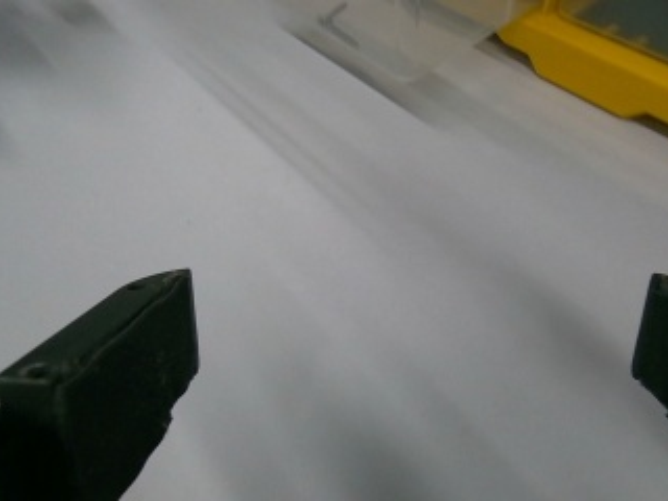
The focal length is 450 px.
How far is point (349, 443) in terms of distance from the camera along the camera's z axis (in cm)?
13.7

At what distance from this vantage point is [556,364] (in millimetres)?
144

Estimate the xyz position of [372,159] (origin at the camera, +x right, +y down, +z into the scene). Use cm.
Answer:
(1.8, -4.1, 20.3)

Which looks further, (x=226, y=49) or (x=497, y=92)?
(x=226, y=49)

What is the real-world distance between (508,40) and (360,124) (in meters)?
0.092

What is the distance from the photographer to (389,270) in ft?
0.558

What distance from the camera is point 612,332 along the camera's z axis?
0.148 m

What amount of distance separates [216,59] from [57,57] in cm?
9.3

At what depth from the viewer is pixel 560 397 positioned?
13.8 centimetres

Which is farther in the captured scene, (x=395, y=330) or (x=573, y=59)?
(x=573, y=59)

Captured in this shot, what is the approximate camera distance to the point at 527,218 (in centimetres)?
17.8

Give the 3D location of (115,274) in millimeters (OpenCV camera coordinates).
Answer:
(-83, 9, 180)

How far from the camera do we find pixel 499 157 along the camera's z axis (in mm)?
198

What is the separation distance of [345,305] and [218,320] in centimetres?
4.6

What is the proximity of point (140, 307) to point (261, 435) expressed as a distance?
82 millimetres

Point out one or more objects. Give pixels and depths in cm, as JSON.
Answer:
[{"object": "organiser", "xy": [658, 94], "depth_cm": 18.5}]

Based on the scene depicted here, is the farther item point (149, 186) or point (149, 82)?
point (149, 82)

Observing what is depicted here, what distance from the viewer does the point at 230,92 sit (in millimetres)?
239
